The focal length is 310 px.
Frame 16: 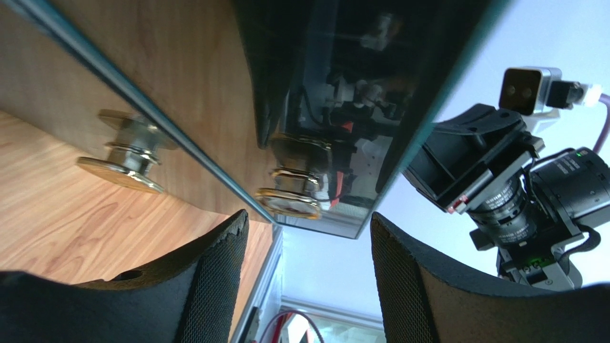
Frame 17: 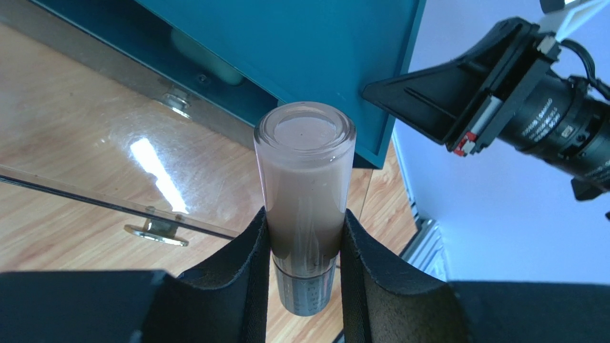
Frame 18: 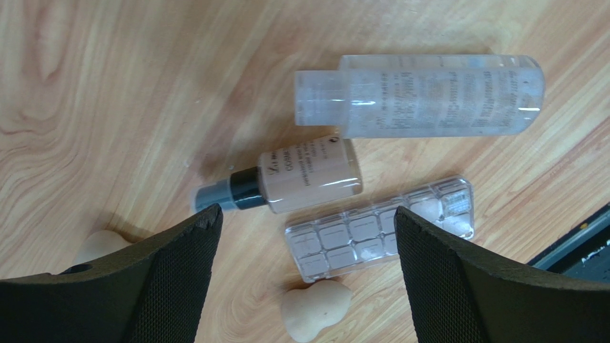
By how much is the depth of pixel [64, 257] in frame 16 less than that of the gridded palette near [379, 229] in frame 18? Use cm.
4.5 cm
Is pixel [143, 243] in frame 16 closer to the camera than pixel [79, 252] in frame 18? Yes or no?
no
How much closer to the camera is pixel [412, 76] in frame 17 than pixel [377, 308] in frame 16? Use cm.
62.9 cm
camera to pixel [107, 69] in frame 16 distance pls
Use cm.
7.7 cm
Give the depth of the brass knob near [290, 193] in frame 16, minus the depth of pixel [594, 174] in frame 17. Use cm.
-9.5 cm
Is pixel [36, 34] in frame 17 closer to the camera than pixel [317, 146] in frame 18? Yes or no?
no
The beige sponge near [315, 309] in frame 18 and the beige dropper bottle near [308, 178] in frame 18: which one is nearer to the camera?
the beige dropper bottle
